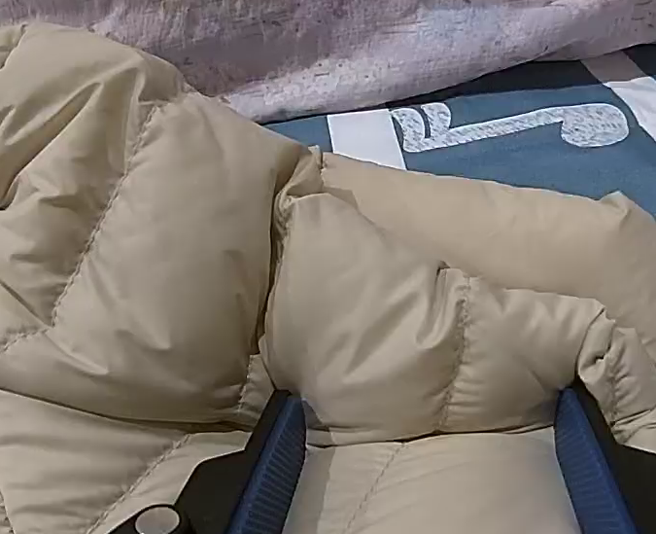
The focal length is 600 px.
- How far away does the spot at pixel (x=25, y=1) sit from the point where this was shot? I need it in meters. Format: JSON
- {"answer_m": 0.270}
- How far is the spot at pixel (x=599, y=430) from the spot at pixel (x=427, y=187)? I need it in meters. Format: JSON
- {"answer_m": 0.066}
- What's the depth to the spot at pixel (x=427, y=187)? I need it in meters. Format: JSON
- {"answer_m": 0.133}
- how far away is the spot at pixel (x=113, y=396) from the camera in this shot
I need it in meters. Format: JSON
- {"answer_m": 0.106}
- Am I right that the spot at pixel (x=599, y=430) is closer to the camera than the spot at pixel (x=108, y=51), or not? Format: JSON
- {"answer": true}
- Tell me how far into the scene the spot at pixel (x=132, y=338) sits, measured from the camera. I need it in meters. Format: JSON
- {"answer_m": 0.106}
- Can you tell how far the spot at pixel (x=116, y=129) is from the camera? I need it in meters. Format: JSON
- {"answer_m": 0.115}
